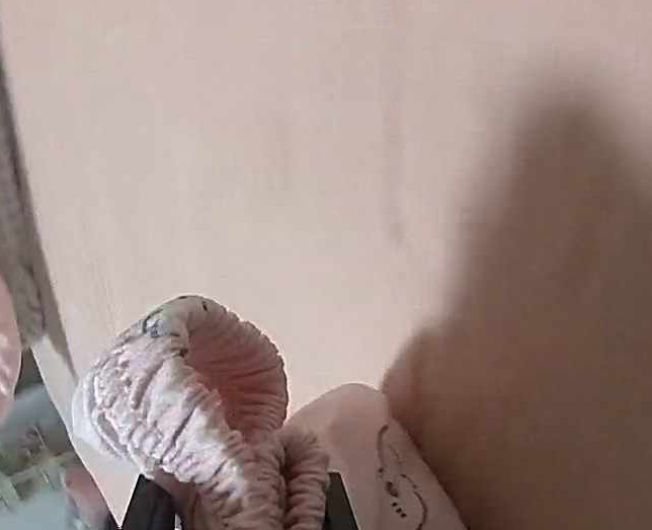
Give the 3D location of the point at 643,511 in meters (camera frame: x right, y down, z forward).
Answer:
(0.085, 0.061, 0.139)

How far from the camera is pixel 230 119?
24.2 centimetres

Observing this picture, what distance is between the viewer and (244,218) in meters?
0.26

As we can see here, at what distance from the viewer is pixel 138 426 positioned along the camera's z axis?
10.5 centimetres

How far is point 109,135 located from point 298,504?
32.1 centimetres

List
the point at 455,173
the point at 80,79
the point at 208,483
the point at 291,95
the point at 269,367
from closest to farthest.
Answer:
the point at 208,483 → the point at 269,367 → the point at 455,173 → the point at 291,95 → the point at 80,79

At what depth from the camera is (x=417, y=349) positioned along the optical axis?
198mm

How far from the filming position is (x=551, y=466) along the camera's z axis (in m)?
0.16

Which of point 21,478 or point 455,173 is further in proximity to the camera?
point 21,478

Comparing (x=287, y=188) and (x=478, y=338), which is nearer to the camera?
(x=478, y=338)

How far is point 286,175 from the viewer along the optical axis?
0.735ft

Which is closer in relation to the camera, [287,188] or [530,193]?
[530,193]

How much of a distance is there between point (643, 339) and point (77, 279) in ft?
1.94

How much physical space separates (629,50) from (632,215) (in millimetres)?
34

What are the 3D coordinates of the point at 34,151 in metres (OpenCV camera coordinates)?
(-0.290, -0.121, 0.576)

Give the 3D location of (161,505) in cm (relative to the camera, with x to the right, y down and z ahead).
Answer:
(-2.8, 4.1, 9.9)

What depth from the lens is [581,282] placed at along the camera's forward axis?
5.42 inches

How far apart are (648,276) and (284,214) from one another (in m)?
0.14

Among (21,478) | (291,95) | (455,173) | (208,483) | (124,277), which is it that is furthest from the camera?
(21,478)

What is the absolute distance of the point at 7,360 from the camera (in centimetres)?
78.1

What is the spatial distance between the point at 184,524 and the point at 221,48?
0.594ft

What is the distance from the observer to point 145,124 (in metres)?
0.32

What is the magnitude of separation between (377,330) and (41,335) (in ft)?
2.91
